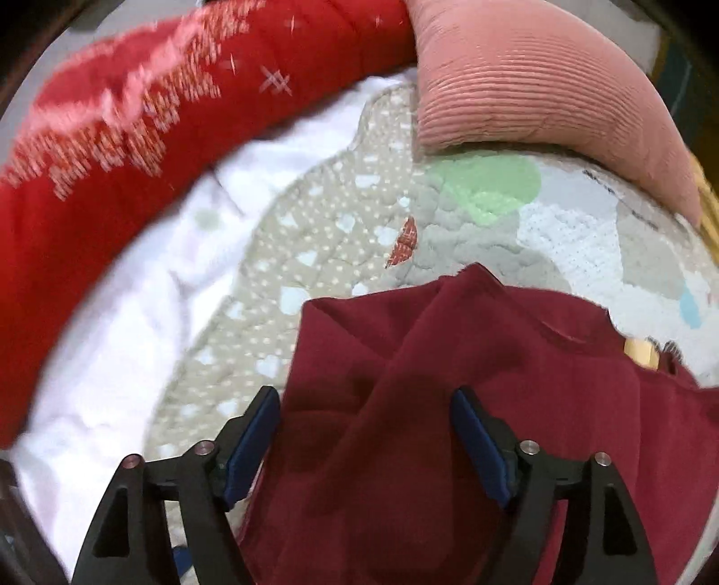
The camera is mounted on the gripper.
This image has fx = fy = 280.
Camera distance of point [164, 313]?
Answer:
Estimated at 14.8cm.
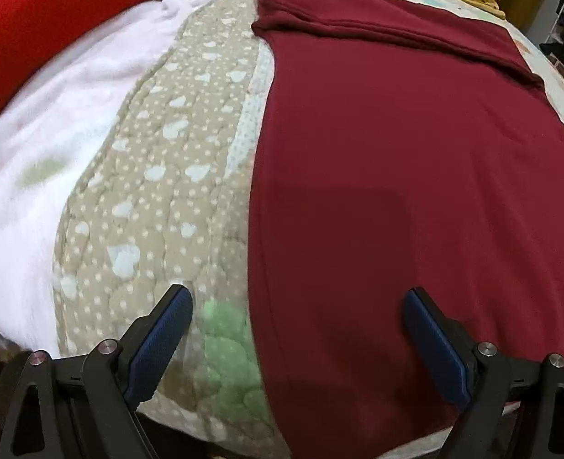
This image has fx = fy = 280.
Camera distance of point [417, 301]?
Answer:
Estimated at 9.6cm.
